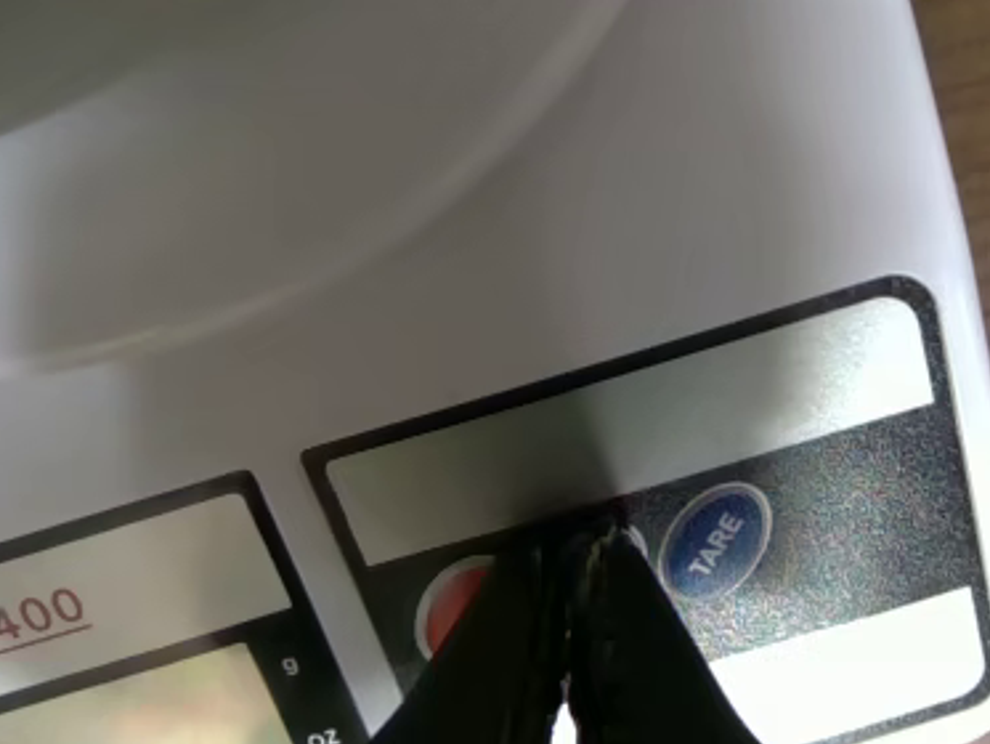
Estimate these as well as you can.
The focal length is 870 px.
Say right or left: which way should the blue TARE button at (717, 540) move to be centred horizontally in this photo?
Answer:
Left.
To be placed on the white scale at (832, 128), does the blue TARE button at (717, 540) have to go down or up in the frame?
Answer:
Up.
